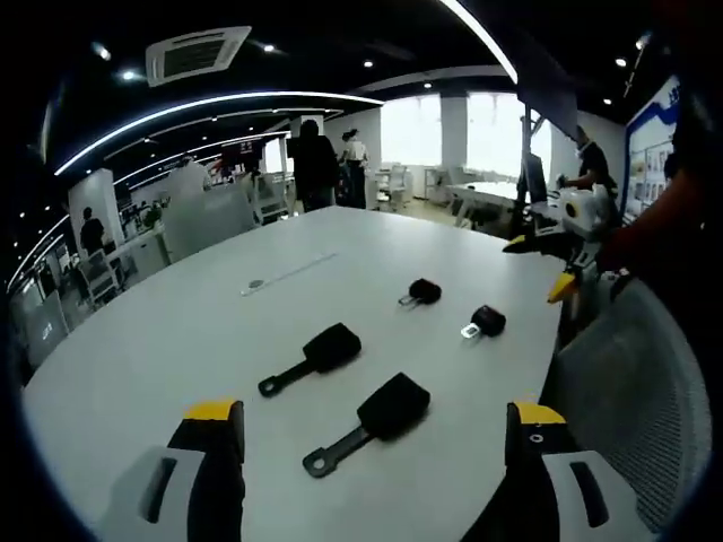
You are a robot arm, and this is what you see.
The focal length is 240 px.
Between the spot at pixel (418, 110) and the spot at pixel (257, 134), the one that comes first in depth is the spot at pixel (418, 110).
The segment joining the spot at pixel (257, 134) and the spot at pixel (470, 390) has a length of 8129mm.
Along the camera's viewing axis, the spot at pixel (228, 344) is 365mm out.
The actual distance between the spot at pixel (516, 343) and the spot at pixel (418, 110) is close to 5684mm.
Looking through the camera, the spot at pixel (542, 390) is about 253mm away.
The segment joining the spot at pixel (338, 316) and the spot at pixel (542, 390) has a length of 361mm.
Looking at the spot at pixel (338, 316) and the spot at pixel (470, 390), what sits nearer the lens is the spot at pixel (470, 390).
